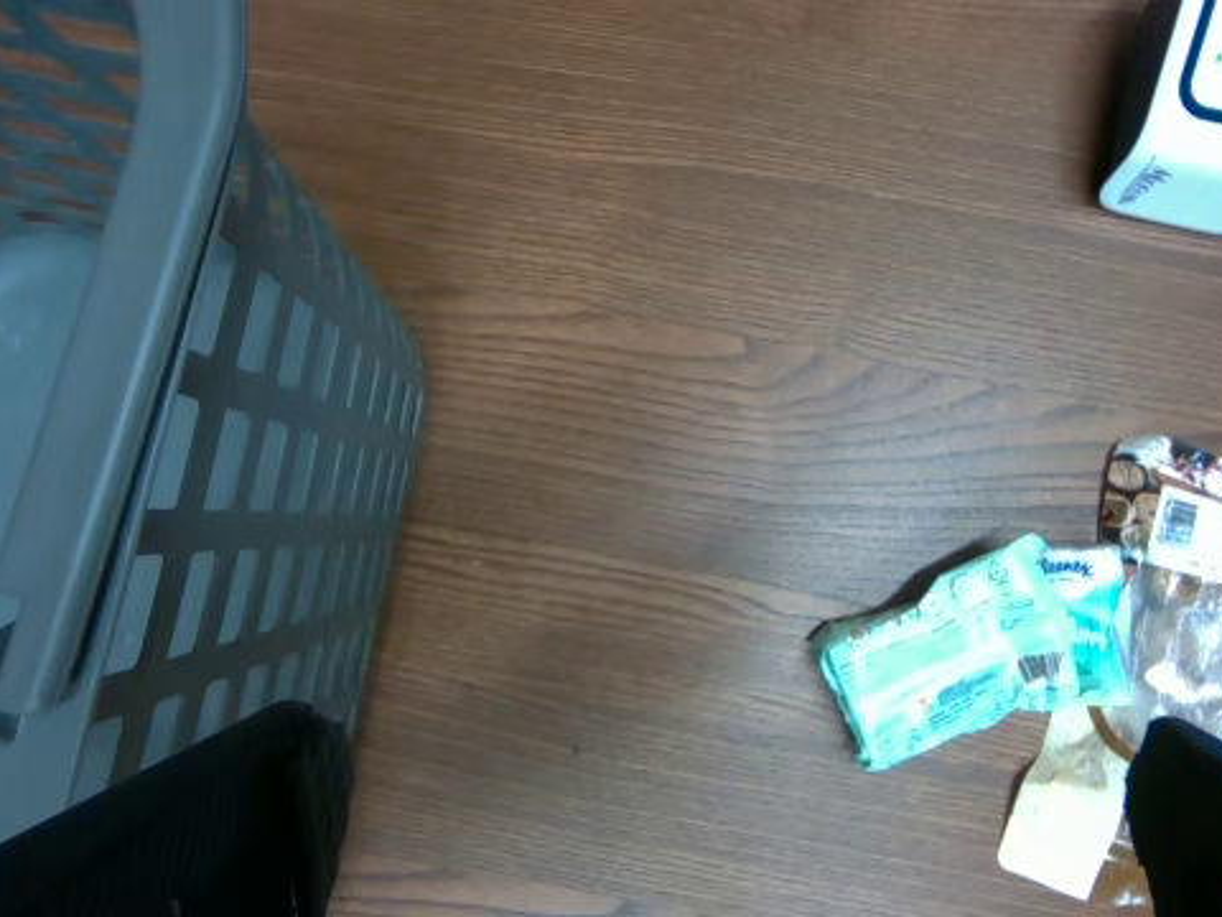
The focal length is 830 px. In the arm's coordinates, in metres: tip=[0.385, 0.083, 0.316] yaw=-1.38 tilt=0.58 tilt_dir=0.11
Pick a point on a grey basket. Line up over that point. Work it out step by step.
Grey basket: at (171, 365)
Going straight down, the gripper lands at: (697, 603)
Error right in the image ≈ -0.103 m
Error up in the image ≈ 0.058 m
Image right, in the arm's axes = (cos(yaw), sin(yaw)) = (cos(-1.38), sin(-1.38)) = (0.190, -0.982)
Image up, in the arm's axes = (-sin(yaw), cos(yaw)) = (0.982, 0.190)
Move = error right · image right + error up · image up = -0.103 · (0.190, -0.982) + 0.058 · (0.982, 0.190) = (0.037, 0.112) m
Target = tip + move = (0.385, 0.083) + (0.037, 0.112) = (0.422, 0.195) m
Distance to move = √(0.037² + 0.112²) = 0.118 m
Already lined up (within 0.02 m)? 0.118 ≥ 0.02, so no
